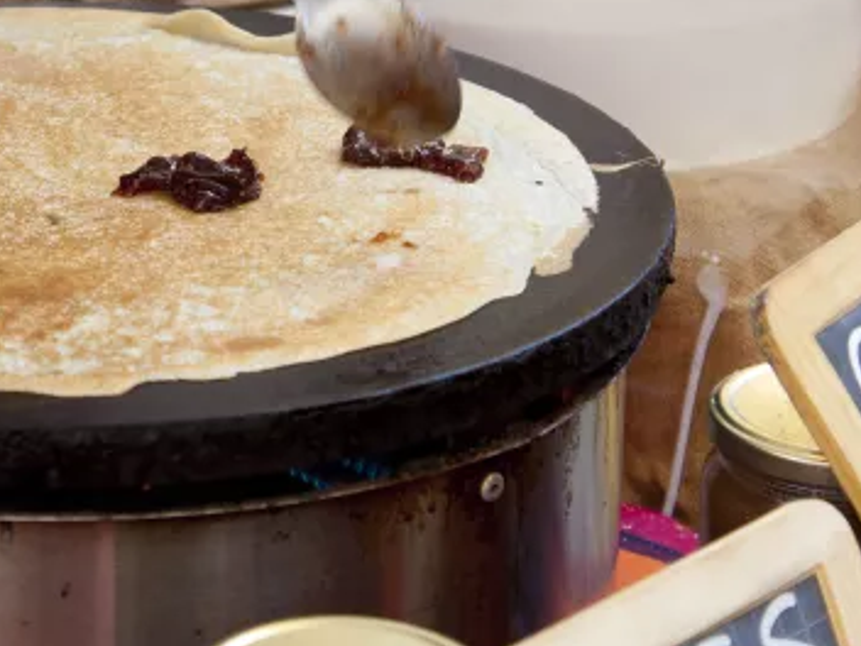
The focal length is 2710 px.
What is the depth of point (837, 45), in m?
1.33
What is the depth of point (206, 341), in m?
0.85
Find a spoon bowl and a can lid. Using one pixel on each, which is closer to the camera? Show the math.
Spoon bowl: pixel (375, 57), depth ≈ 95.5 cm
Can lid: pixel (766, 429), depth ≈ 84.6 cm
Comparison: 84.6 < 95.5
Answer: can lid
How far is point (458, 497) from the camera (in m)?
0.85
